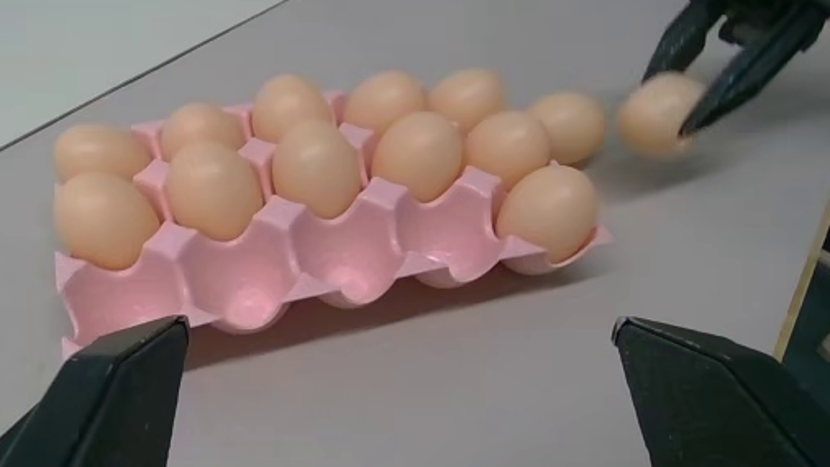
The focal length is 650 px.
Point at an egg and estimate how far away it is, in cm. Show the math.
Location: (105, 220)
Opposite edges: (55, 200), (147, 237)
Apparent size = sqrt((147 - 55)^2 + (237 - 200)^2) = 99 px
True size: about 3.9 cm
Depth = focal length * true size / apparent size = 650 * 3.9 / 99 = 25.6 cm
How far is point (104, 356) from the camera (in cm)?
7.7
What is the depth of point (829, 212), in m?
0.328
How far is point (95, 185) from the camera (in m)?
0.258
